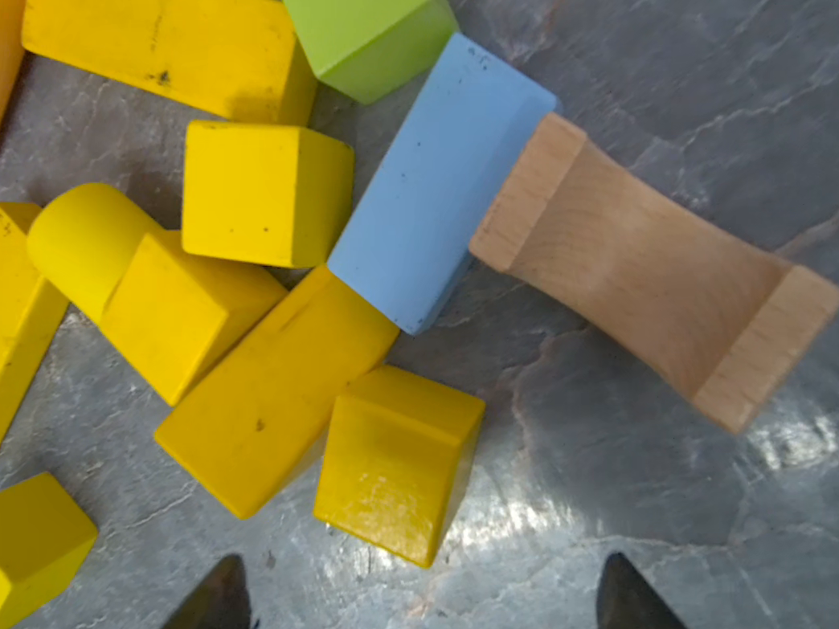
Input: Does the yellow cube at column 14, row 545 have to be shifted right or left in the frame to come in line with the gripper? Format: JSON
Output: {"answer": "right"}
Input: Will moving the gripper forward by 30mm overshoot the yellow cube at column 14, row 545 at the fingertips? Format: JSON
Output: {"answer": false}
